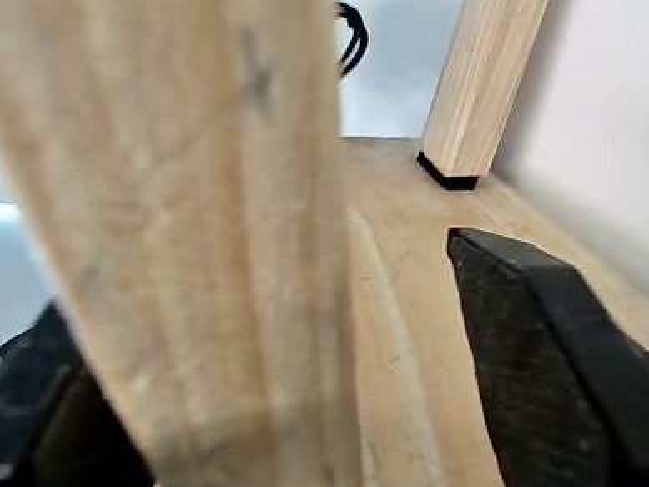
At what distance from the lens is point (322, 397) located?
0.062 m

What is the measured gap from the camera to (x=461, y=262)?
0.093 m

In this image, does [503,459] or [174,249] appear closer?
[174,249]

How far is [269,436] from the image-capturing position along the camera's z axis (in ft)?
0.204

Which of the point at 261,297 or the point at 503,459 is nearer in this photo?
the point at 261,297

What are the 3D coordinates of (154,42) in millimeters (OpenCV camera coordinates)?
(-14, -16, 41)

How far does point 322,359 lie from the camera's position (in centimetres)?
5.9

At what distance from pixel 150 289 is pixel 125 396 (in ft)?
0.045

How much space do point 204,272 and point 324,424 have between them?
2.6cm

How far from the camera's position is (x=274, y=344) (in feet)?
0.186

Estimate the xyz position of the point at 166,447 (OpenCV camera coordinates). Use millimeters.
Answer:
(-19, 24, 61)

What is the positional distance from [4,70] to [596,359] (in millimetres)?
66

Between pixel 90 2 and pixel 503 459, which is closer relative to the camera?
pixel 90 2

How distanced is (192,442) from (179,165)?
0.112 feet

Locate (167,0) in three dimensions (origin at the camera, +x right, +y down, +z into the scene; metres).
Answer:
(-0.012, -0.019, 0.039)

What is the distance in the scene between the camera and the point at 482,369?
0.083m

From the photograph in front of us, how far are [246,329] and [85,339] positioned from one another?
16mm

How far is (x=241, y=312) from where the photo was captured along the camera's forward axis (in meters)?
0.055

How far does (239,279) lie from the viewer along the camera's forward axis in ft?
0.174

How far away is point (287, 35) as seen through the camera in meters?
0.043
